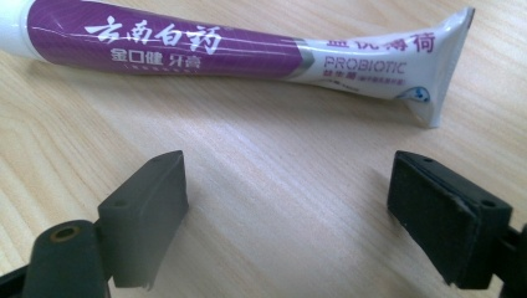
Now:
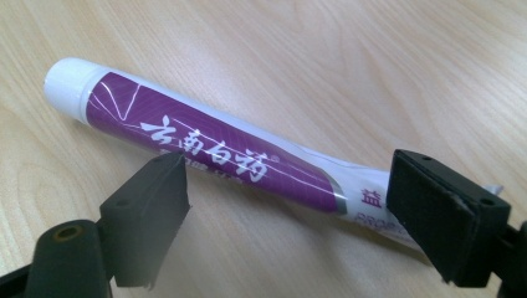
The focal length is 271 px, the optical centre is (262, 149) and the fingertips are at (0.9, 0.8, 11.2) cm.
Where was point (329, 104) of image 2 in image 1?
[287, 7]
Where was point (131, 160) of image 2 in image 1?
[91, 91]
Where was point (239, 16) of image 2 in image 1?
out of view
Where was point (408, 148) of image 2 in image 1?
[376, 28]
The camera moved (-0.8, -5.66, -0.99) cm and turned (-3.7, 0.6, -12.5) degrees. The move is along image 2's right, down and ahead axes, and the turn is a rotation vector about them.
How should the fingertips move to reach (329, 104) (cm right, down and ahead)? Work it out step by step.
Same point in image 1: (287, 7)
Lens distortion: small
Without the rotation = (287, 7) rotated by (3.7, -0.6, 12.5) degrees = (318, -7)
Shift in y = -7 - 104 = -111 px
Pixels from centre = -7 - 149 = -156 px
Depth = (focal length * move down - pixels from centre * move ahead) / shift = (271 * (-5.66) - (-156) * (-0.99)) / (-111) = (-1533.86 - 154.44) / (-111) = -1688.3 / (-111) = 15.2 cm
Right of the camera = (x - centre x) * depth / focal length = (329 - 262) * 15.2 / 271 = 3.8 cm
Down from the camera = (y - centre y) * depth / focal length = (104 - 149) * 15.2 / 271 = -2.5 cm
Offset = (right, down, depth) - fingertips = (3.8, -2.5, 15.2) - (0.9, 0.8, 11.2) = (2.9, -3.3, 4.0) cm
Is that point where the fingertips would close? no
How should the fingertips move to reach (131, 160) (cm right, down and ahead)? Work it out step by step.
Same point in image 1: (91, 91)
Lens distortion: small
Without the rotation = (91, 91) rotated by (3.7, -0.6, 12.5) degrees = (102, 35)
Shift in y = 35 - 160 = -125 px
Pixels from centre = 35 - 149 = -114 px
Depth = (focal length * move down - pixels from centre * move ahead) / shift = (271 * (-5.66) - (-114) * (-0.99)) / (-125) = (-1533.86 - 112.86) / (-125) = -1646.72 / (-125) = 13.2 cm
Right of the camera = (x - centre x) * depth / focal length = (131 - 262) * 13.2 / 271 = -6.4 cm
Down from the camera = (y - centre y) * depth / focal length = (160 - 149) * 13.2 / 271 = 0.5 cm
Offset = (right, down, depth) - fingertips = (-6.4, 0.5, 13.2) - (0.9, 0.8, 11.2) = (-7.3, -0.3, 2.0) cm
Is that point where the fingertips would close? no
